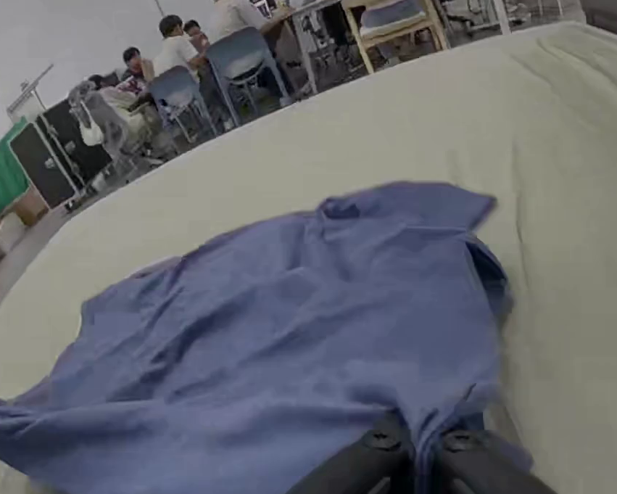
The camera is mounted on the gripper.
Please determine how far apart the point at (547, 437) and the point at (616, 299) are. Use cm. 12.2 centimetres
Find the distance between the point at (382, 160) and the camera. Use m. Roughly 0.600 metres.
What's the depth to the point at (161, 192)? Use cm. It's roughly 109.3 centimetres from the lens.
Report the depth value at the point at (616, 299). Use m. The camera is 0.243 metres from the point at (616, 299).
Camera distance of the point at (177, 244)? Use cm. It's roughly 72.6 centimetres from the lens.
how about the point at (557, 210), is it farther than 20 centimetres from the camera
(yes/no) yes
